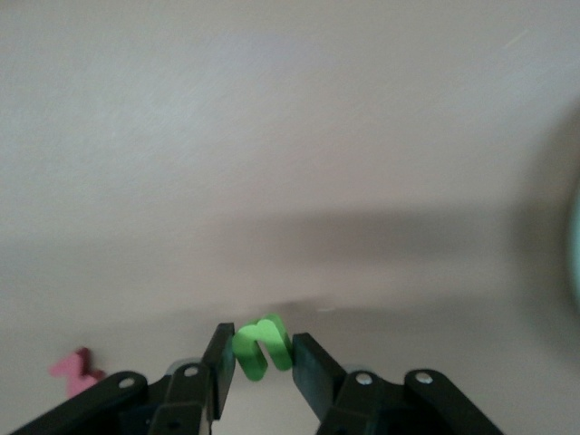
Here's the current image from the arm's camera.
Work out how far the point at (286, 87) is from the camera's viewpoint.
1. 190 millimeters 2. 110 millimeters
-> 1. 190 millimeters
How far is the point at (150, 403) from me, looking through this camera?
1. 310 millimeters 2. 107 millimeters 3. 527 millimeters 4. 183 millimeters
-> 2. 107 millimeters
Please estimate how far the point at (286, 87) lies from the point at (497, 25).
1. 214 millimeters 2. 116 millimeters 3. 393 millimeters
-> 2. 116 millimeters
In this picture, how far from the camera is the point at (497, 25)?
1. 183 millimeters 2. 83 millimeters 3. 38 millimeters 4. 17 millimeters
-> 1. 183 millimeters
The point at (246, 154) — depth?
1. 109 millimeters 2. 61 millimeters 3. 34 millimeters 4. 195 millimeters
-> 4. 195 millimeters
Please verify whether the lens is less than 500 millimeters from the point at (312, 314).
1. No 2. Yes
-> 2. Yes
Need depth of the point at (413, 43) from the camera.
1. 185 millimeters 2. 260 millimeters 3. 132 millimeters
-> 1. 185 millimeters
